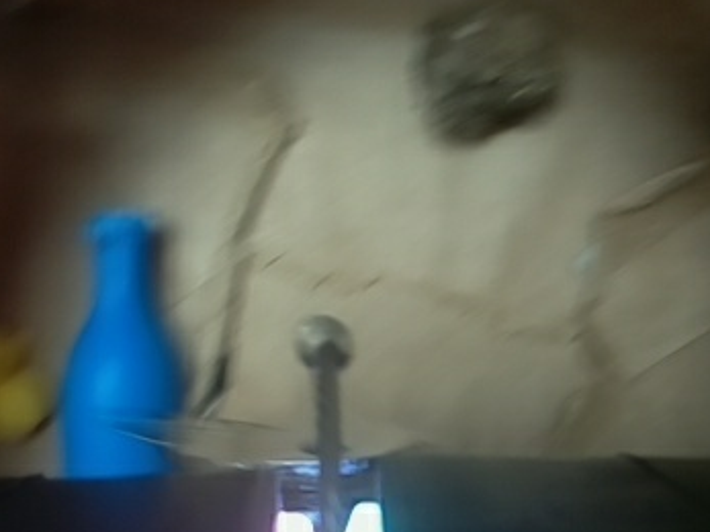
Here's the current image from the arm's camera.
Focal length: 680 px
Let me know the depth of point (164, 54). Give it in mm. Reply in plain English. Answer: The z-distance from the camera to point (164, 54) is 198 mm.
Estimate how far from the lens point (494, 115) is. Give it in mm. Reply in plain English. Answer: The distance from the camera to point (494, 115) comes out to 175 mm.
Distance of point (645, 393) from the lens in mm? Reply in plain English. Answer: From the look of it, point (645, 393) is 192 mm from the camera.
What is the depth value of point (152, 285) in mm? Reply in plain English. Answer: The distance from the camera to point (152, 285) is 183 mm.
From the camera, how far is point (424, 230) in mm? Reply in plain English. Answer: Measured from the camera, point (424, 230) is 198 mm away.
